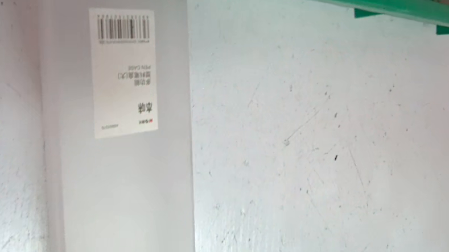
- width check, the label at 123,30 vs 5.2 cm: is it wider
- no
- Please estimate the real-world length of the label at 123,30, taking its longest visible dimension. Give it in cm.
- Best guess, 5.5 cm.
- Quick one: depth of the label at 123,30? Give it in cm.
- The camera is 17.6 cm from the label at 123,30.
